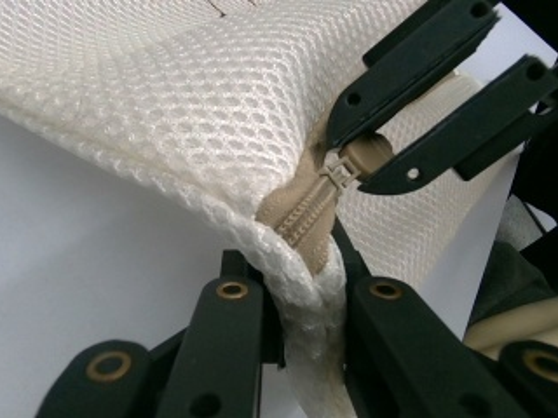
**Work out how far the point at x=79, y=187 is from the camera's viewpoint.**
11.2 cm from the camera.

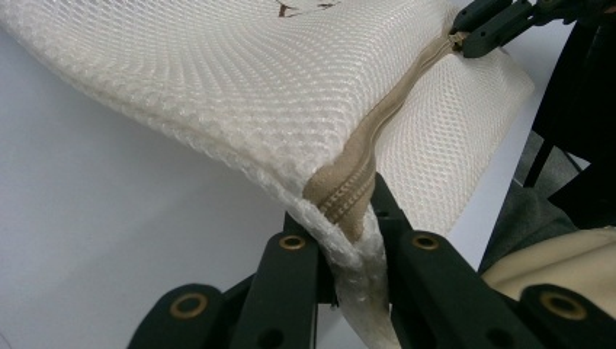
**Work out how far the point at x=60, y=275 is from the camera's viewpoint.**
9.9 cm from the camera.

